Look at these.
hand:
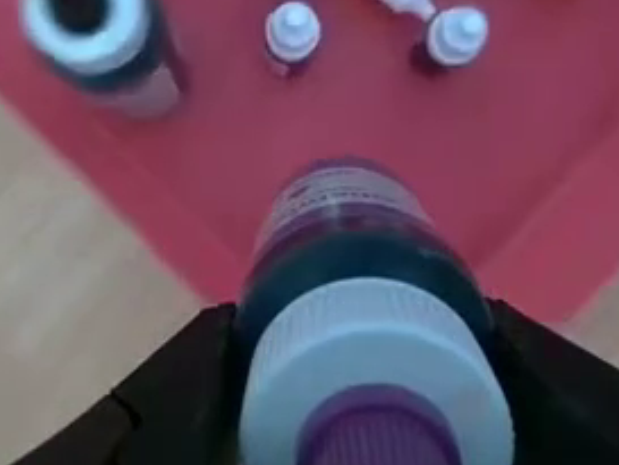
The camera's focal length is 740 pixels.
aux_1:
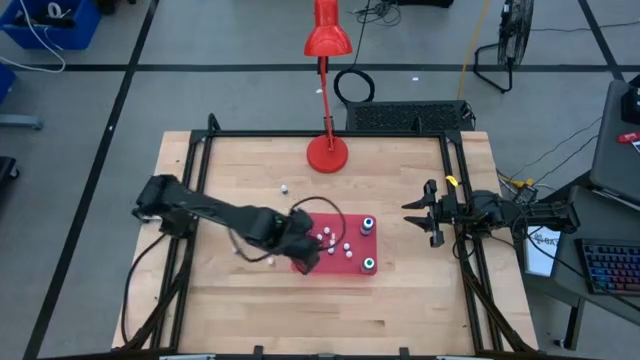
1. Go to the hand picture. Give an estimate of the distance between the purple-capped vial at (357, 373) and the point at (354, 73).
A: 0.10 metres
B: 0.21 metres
B: 0.21 metres
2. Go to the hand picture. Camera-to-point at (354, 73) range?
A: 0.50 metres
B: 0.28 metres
B: 0.28 metres
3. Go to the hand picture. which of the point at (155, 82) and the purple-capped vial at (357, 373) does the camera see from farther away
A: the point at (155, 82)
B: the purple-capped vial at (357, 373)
A: the point at (155, 82)
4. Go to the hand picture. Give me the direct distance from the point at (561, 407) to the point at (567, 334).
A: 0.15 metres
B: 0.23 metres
B: 0.23 metres
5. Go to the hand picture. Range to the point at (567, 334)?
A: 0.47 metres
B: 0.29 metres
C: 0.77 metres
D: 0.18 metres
B: 0.29 metres
